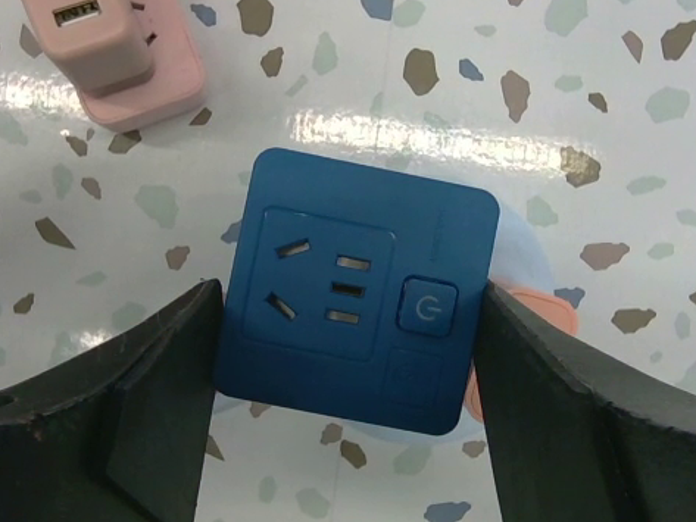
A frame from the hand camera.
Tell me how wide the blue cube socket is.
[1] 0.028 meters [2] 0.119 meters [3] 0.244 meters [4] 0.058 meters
4
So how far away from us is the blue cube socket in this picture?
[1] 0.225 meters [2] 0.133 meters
2
